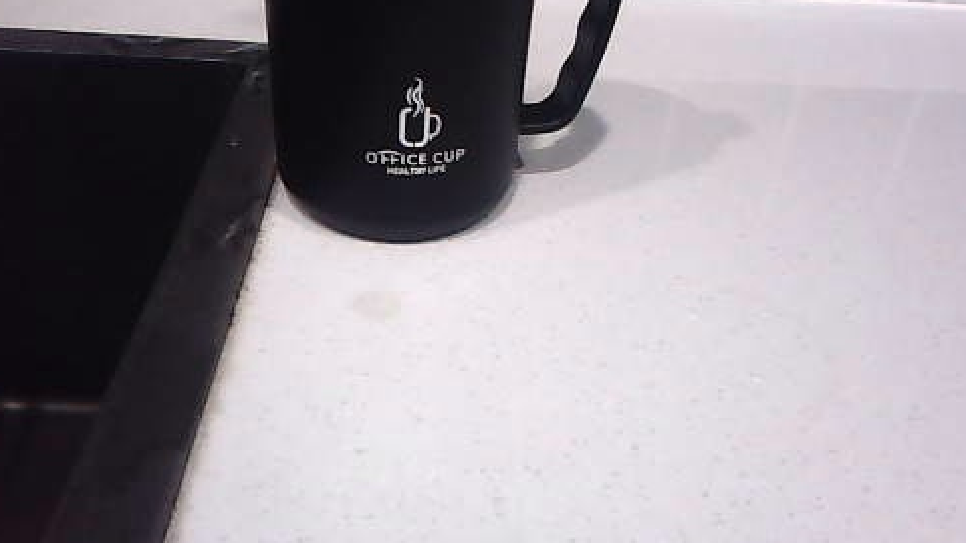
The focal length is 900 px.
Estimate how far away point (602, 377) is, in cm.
24.9
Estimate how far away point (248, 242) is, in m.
0.286
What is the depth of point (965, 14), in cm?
51.9
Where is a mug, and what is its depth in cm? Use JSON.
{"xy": [389, 28], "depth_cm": 25.3}
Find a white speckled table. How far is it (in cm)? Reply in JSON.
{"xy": [705, 393], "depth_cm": 24.6}
